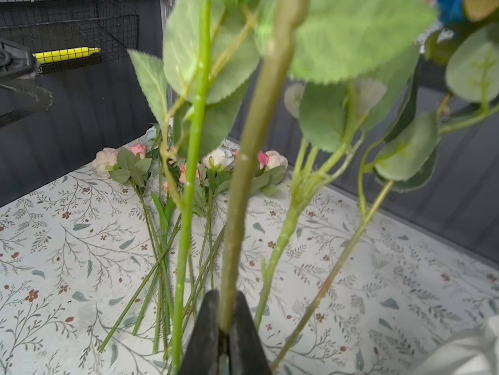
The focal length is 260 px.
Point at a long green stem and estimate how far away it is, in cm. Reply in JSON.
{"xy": [204, 18], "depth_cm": 9.6}
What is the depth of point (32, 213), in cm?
55.1
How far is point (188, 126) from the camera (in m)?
0.111
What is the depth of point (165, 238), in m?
0.510
